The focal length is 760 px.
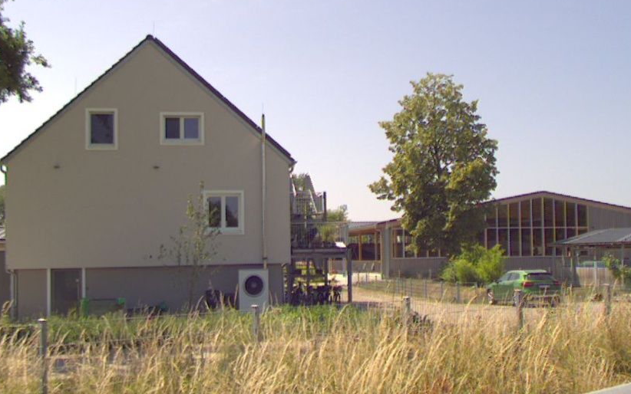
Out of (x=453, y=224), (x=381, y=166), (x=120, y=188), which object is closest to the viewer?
(x=120, y=188)

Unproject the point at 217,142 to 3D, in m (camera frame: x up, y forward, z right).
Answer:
(2.02, 29.44, -3.80)

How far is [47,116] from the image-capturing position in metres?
28.2

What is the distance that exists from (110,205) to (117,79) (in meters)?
4.64

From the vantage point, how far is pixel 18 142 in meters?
27.9

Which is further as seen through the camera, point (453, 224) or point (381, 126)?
point (381, 126)

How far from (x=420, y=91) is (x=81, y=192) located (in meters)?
32.8

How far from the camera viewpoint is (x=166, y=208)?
28888 mm

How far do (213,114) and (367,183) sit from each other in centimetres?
2915

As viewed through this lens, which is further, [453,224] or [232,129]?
[453,224]

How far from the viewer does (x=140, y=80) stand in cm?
2908

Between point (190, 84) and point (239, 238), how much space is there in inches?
237

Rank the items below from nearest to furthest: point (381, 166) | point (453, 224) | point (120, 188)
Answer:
point (120, 188) < point (453, 224) < point (381, 166)

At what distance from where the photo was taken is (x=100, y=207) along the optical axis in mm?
28453

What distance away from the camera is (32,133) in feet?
92.4

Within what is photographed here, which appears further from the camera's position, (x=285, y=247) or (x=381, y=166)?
(x=381, y=166)

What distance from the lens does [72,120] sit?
28.5m

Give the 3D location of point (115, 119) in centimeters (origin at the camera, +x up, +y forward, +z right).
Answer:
(282, 2877, -763)

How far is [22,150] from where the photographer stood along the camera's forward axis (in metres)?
28.1

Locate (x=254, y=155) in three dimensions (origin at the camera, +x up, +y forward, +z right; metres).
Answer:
(1.55, 29.65, -2.40)

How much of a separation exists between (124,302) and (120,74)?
27.5 ft

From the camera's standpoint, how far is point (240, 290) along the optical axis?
92.8 ft

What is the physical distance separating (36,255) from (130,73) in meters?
7.59
